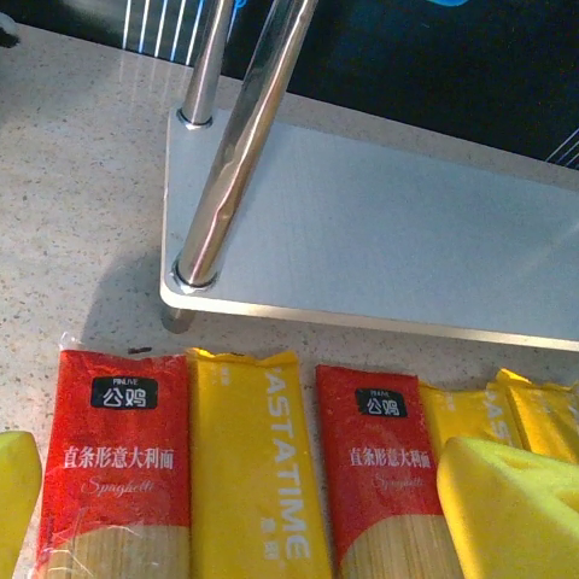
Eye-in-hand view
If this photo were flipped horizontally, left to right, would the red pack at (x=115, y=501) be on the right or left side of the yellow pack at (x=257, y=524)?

Right.

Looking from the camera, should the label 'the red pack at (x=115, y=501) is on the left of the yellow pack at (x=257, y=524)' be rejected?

No.

